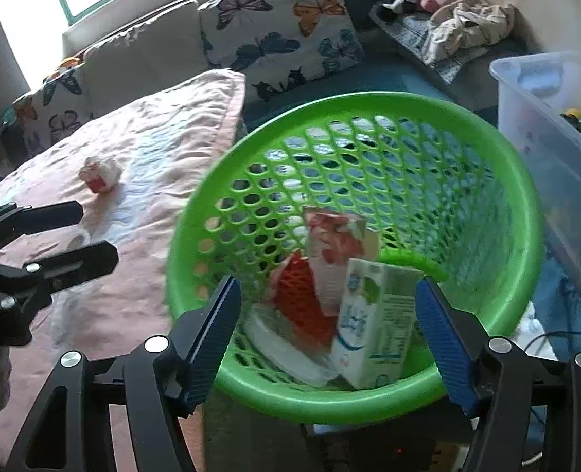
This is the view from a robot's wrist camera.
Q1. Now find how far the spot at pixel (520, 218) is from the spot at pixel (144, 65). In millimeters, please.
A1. It's about 1320 millimeters.

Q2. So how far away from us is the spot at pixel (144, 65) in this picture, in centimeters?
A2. It's 103.3 centimeters away.

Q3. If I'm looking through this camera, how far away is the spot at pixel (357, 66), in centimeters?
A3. 107.5 centimeters or so.

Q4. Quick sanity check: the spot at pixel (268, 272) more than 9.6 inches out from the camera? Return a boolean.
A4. true

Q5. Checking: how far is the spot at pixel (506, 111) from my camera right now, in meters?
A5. Approximately 0.444 meters.

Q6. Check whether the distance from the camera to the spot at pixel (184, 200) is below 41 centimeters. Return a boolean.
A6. true

